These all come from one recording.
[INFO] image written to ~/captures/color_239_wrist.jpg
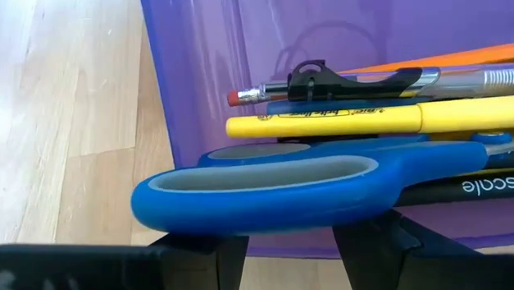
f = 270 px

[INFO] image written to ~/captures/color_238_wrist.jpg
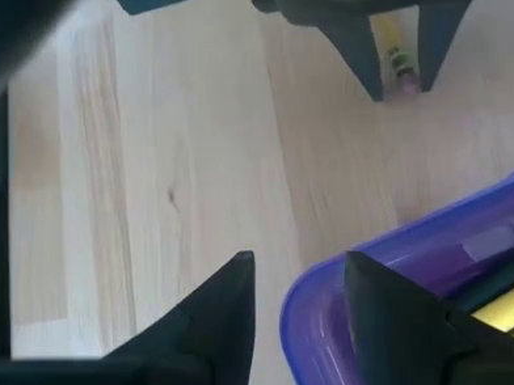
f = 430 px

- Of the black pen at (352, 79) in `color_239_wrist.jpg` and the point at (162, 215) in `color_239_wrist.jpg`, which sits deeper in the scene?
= black pen at (352, 79) in `color_239_wrist.jpg`
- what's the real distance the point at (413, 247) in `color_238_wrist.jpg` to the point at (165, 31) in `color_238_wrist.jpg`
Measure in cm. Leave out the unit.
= 18.3
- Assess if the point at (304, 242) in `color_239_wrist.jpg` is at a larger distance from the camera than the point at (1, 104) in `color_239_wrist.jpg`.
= no
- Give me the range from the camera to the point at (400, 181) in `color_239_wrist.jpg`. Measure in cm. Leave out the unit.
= 6.3
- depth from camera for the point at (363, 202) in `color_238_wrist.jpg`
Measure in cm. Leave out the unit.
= 19.1
